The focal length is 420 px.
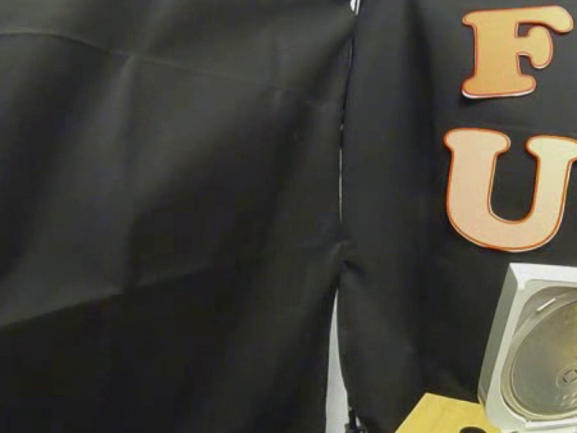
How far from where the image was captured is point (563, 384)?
37.0 centimetres

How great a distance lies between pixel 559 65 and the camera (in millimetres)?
745

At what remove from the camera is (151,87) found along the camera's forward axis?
633 millimetres

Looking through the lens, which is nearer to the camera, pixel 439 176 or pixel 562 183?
pixel 562 183

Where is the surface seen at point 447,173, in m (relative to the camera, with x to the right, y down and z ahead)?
(0.370, -0.124, 0.924)

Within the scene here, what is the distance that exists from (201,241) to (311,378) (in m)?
0.538

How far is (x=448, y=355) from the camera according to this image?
3.044 ft

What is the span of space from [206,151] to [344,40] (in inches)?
22.69

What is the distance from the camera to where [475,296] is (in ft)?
2.864

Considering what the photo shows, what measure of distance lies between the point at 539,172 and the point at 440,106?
1.006 feet

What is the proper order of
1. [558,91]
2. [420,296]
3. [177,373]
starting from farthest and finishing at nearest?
[420,296] > [558,91] > [177,373]

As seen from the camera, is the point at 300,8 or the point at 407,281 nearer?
the point at 300,8

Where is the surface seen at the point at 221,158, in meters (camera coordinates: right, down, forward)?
(-0.131, -0.124, 0.766)

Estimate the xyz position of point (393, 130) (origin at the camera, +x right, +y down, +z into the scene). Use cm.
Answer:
(25.0, -25.3, 100.4)

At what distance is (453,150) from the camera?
2.964ft

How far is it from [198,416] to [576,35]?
4.092 ft

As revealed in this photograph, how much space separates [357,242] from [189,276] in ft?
1.618

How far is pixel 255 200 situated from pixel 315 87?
1.171 feet

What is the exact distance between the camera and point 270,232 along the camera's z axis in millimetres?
882

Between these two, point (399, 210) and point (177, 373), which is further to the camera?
point (399, 210)

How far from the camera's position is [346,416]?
3.618ft

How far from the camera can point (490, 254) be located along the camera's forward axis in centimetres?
84.4

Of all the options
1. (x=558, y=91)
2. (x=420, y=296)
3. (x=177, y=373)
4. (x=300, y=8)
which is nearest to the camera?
(x=177, y=373)
